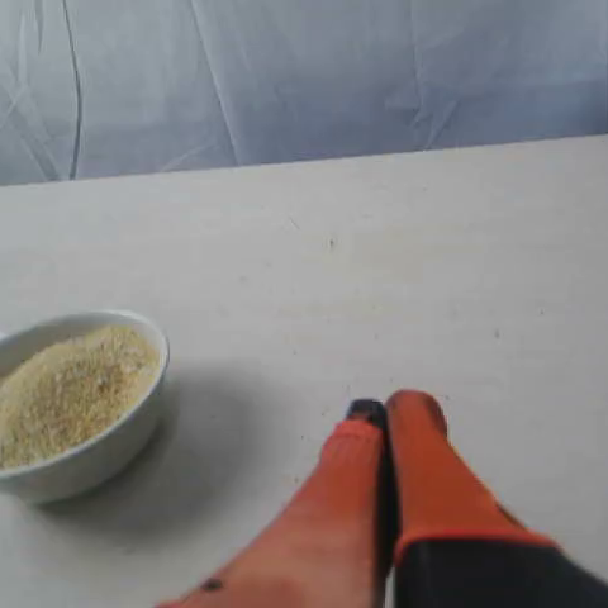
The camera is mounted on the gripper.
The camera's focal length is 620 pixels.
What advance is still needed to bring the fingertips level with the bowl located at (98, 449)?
16.8 cm.

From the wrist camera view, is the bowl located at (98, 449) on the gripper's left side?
Yes

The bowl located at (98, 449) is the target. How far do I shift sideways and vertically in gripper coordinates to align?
14.2 cm left and 11.7 cm down.

